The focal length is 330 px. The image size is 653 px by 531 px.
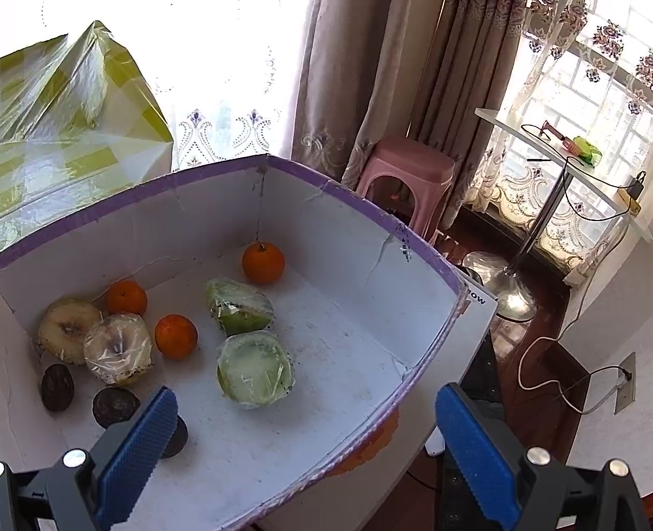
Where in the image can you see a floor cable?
(560, 381)

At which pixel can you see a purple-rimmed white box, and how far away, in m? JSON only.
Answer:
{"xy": [427, 262], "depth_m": 0.256}

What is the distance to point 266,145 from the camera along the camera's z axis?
1.172 metres

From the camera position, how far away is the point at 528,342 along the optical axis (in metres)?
1.184

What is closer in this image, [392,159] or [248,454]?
[248,454]

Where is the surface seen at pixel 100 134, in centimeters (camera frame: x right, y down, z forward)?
(-27.3, -17.0, 31.3)

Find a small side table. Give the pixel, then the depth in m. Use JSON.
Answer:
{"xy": [566, 160], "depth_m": 0.774}

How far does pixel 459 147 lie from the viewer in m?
1.307

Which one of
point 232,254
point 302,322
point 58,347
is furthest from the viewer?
point 232,254

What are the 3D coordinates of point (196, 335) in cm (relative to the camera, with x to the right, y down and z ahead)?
(-11.1, 5.8, 26.0)

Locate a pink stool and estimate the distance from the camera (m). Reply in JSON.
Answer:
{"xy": [408, 171], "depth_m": 1.046}

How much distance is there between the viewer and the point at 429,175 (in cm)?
103.3

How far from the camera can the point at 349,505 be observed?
0.661 feet

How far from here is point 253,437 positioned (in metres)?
0.223

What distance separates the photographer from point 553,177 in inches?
51.16

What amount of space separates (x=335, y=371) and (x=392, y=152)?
37.43 inches

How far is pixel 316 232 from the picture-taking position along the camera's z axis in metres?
0.332

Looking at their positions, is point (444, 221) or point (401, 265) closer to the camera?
point (401, 265)

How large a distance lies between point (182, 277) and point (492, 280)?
4.552 ft

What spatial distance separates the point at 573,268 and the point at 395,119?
1.188 m

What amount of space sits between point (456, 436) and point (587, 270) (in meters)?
1.656
